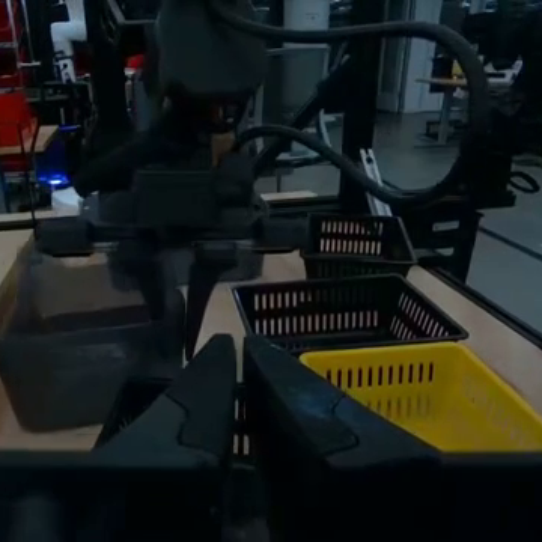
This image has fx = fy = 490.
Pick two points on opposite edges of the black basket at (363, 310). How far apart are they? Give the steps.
True size ≈ 15.8 cm
Edge pixels: (243, 321), (434, 306)
Apparent size = √((434 - 243)² + (321 - 306)²) = 192 px
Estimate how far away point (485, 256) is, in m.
2.727
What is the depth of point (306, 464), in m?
0.067
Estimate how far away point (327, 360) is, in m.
0.331
